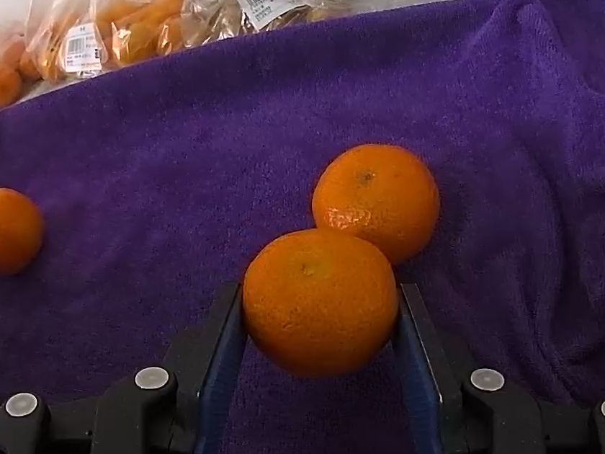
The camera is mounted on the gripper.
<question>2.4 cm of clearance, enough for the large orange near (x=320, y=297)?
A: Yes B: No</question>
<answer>B</answer>
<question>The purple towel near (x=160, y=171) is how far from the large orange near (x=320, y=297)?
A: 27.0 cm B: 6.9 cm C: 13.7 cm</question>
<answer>C</answer>
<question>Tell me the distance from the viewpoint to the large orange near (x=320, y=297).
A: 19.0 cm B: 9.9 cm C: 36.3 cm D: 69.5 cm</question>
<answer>B</answer>
